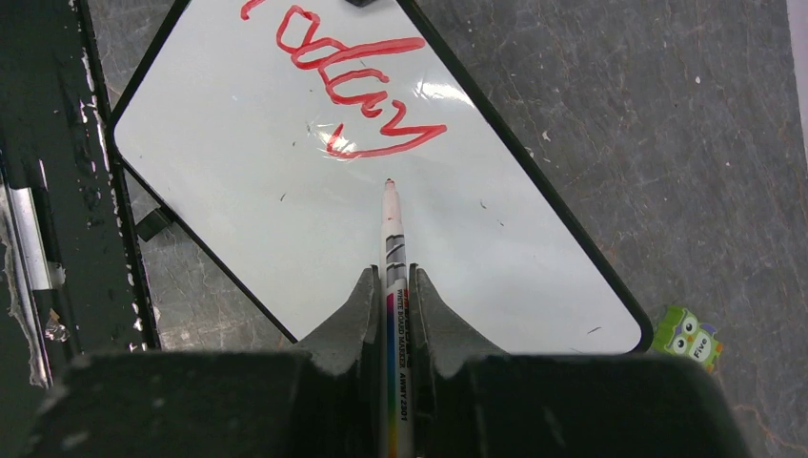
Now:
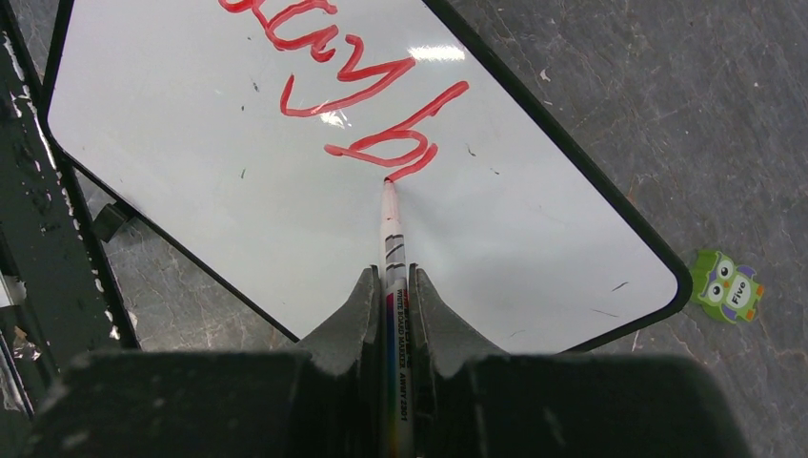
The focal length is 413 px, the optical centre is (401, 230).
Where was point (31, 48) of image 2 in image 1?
[104, 64]
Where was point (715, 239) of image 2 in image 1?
[683, 296]
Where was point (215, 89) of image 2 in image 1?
[274, 126]
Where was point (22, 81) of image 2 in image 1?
[92, 92]
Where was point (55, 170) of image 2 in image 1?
[108, 172]
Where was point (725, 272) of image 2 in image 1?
[689, 328]
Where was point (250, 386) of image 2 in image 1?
on the gripper
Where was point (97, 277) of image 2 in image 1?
[130, 271]
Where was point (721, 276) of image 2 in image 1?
[686, 331]
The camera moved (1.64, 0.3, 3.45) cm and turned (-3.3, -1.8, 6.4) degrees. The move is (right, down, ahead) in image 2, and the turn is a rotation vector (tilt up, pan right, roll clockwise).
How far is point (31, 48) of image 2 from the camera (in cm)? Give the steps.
Same point in image 1: (104, 64)
Lens distortion: small
With the camera's turn undone = (104, 64) rotated by (3.3, 1.8, -6.4) degrees = (99, 74)
Disparity in x = 99 - 31 = 68 px
Pixels from centre = 99 - 401 = -302 px
Depth = (focal length * move right - pixels from centre * move ahead) / disparity = (413 * 1.64 - (-302) * 3.45) / 68 = (677.32 - (-1041.9)) / 68 = 1719.22 / 68 = 25.3 cm
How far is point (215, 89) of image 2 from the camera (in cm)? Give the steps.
Same point in image 1: (274, 126)
Lens distortion: small
With the camera's turn undone = (274, 126) rotated by (3.3, 1.8, -6.4) degrees = (274, 116)
Disparity in x = 274 - 215 = 59 px
Pixels from centre = 274 - 401 = -127 px
Depth = (focal length * move right - pixels from centre * move ahead) / disparity = (413 * 1.64 - (-127) * 3.45) / 59 = (677.32 - (-438.15)) / 59 = 1115.47 / 59 = 18.9 cm
